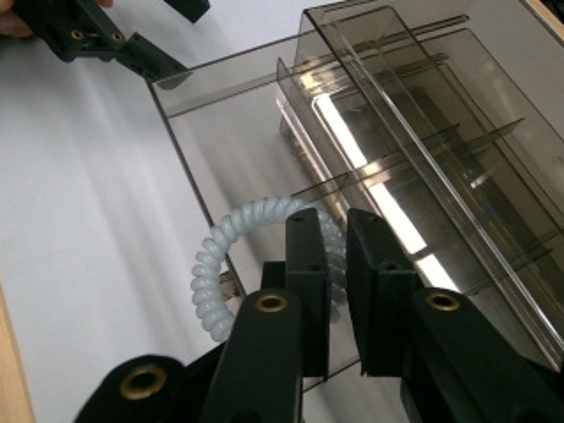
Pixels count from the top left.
Please tell me the depth of the point at (189, 379) as seen from the camera. Report lengths in millimeters. Tell me briefly. I'd estimate 61 millimetres.
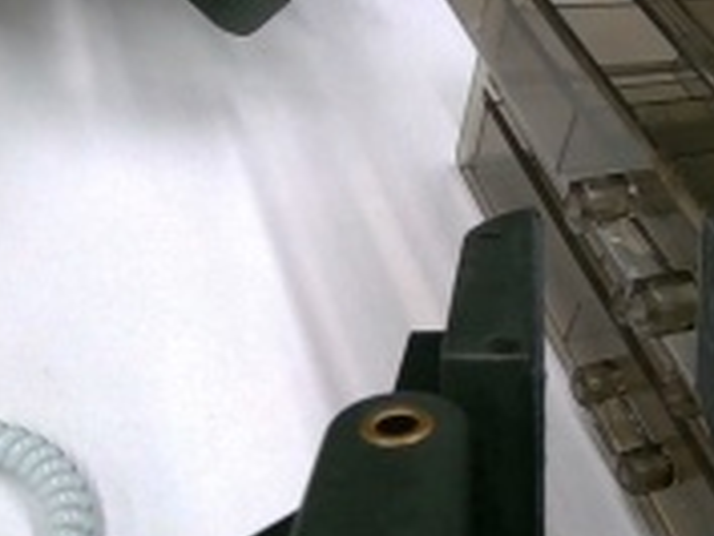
Please tell me the depth of the point at (18, 42) as seen from the camera. Report lengths in millimeters. Tell me briefly. I'd estimate 311 millimetres.
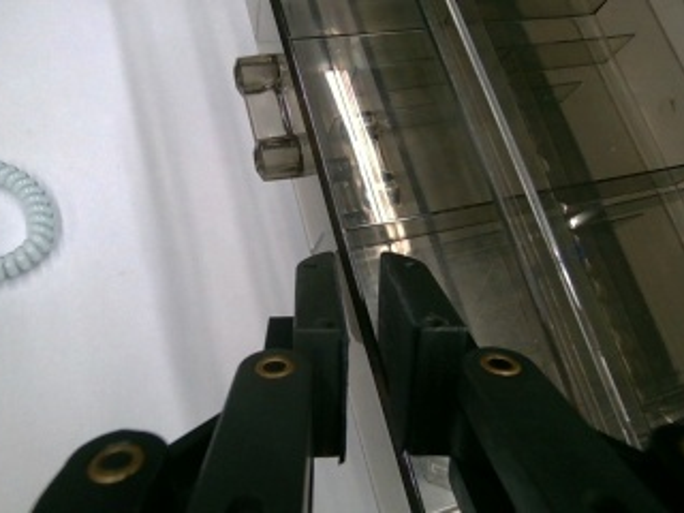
Please tell me the depth of the point at (9, 86) as seen from the camera. Report lengths in millimeters. Tell me briefly. I'd estimate 195 millimetres.
